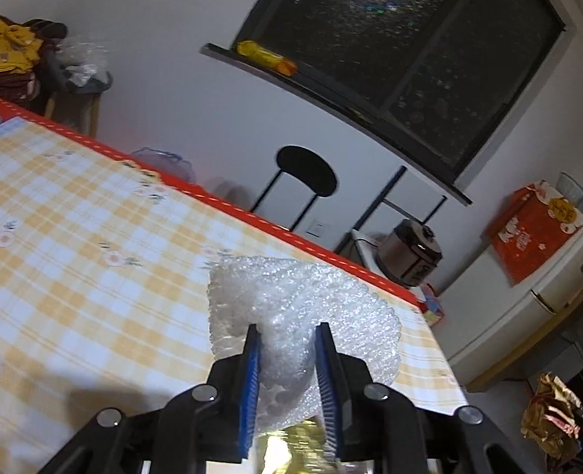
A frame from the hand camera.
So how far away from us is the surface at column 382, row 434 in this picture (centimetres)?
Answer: 6 centimetres.
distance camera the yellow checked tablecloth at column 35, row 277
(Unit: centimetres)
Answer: 28 centimetres.
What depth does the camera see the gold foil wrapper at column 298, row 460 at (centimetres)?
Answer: 27 centimetres.
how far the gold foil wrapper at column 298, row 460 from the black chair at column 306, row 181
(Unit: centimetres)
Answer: 93 centimetres.
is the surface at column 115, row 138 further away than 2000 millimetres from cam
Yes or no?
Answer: No.
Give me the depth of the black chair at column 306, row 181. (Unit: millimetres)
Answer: 1087 millimetres.
